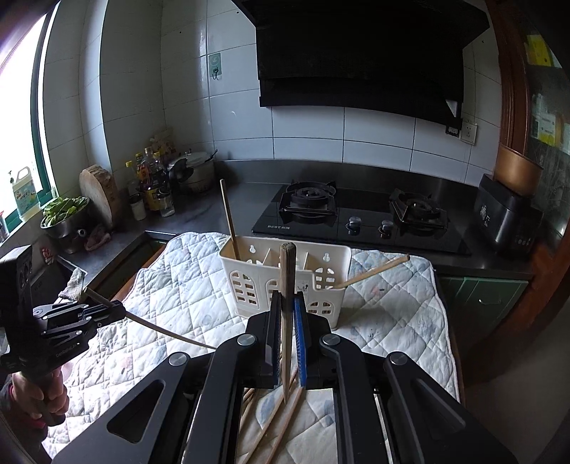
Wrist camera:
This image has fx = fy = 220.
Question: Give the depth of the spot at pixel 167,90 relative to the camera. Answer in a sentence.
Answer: In camera coordinates, the spot at pixel 167,90 has a depth of 897 mm.

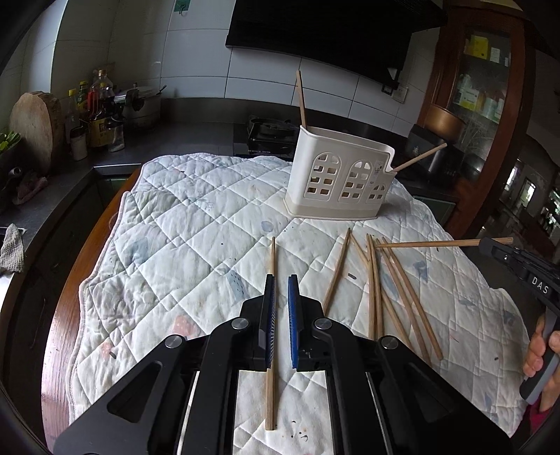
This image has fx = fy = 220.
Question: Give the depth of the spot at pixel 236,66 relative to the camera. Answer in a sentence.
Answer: In camera coordinates, the spot at pixel 236,66 has a depth of 783 mm.

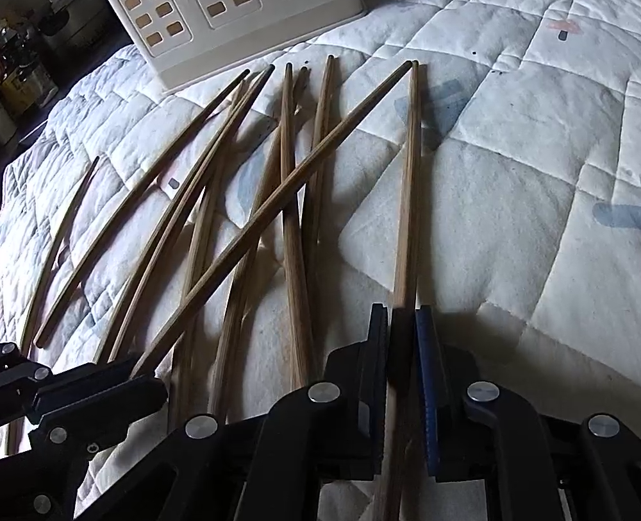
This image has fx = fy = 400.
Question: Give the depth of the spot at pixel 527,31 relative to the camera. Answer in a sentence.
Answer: In camera coordinates, the spot at pixel 527,31 has a depth of 193 mm.

